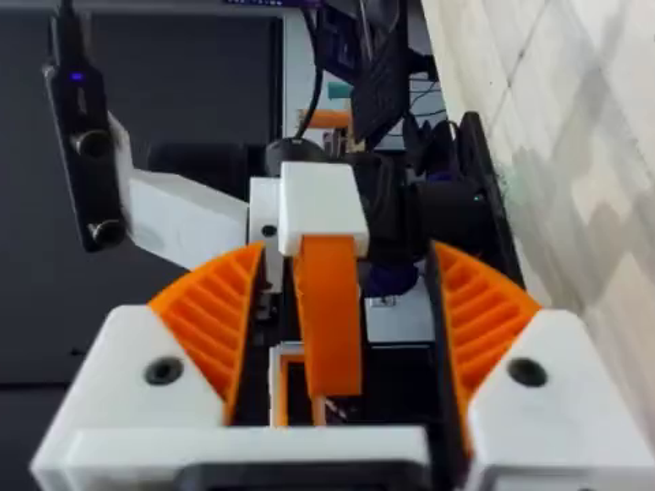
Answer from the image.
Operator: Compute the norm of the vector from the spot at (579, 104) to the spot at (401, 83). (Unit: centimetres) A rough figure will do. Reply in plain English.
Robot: I get 52 centimeters.
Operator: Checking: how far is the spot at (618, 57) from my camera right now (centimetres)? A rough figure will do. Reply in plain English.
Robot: Somewhere near 26 centimeters.
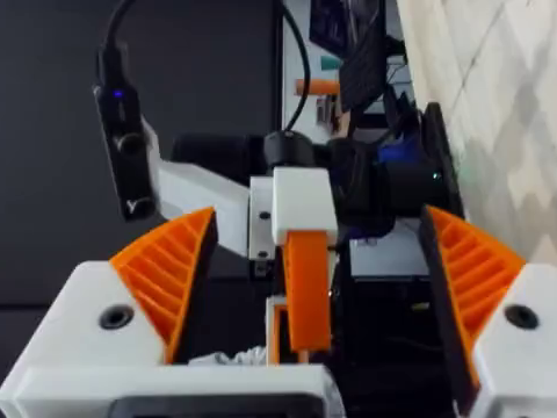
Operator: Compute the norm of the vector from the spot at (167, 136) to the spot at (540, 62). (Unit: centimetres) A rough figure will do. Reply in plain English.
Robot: I get 240 centimeters.
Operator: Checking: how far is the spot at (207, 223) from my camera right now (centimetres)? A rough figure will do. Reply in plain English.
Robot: Somewhere near 17 centimeters.
